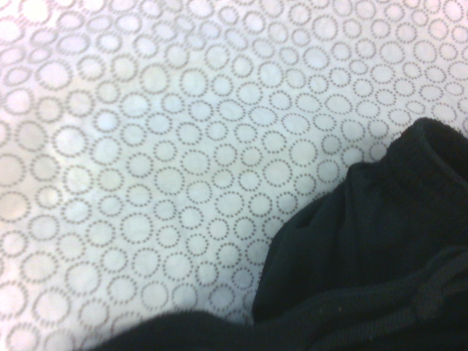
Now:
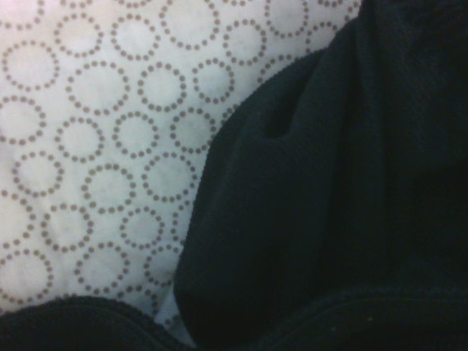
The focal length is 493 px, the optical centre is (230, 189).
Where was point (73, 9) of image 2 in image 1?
[223, 167]
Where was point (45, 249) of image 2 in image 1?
[195, 284]
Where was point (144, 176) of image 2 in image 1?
[246, 250]
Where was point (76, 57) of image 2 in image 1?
[220, 189]
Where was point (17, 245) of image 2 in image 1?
[183, 280]
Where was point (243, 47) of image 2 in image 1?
[304, 187]
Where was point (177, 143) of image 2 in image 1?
[265, 234]
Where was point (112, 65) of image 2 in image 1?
[237, 193]
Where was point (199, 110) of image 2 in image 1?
[278, 217]
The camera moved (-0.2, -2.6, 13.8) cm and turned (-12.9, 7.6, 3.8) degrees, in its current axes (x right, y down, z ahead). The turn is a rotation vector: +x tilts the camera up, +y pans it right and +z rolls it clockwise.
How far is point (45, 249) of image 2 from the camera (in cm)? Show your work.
Match in image 1: (195, 284)
Lens distortion: small
Corrected for the turn = (195, 284) rotated by (12.9, -7.6, -3.8) degrees = (132, 177)
Shift in x = 132 - 45 = 87 px
Pixels from centre = 132 - 230 = -98 px
Depth = (focal length × move right - pixels from centre × move ahead) / shift = (493 × (-0.2) - (-98) × 13.8) / 87 = (-98.6 - (-1352.4)) / 87 = 1253.8 / 87 = 14.4 cm
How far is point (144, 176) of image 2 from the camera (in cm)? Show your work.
Match in image 1: (246, 250)
Lens distortion: small
Corrected for the turn = (246, 250) rotated by (12.9, -7.6, -3.8) degrees = (181, 139)
Shift in x = 181 - 144 = 37 px
Pixels from centre = 181 - 230 = -49 px
Depth = (focal length × move right - pixels from centre × move ahead) / shift = (493 × (-0.2) - (-49) × 13.8) / 37 = (-98.6 - (-676.2)) / 37 = 577.6 / 37 = 15.6 cm
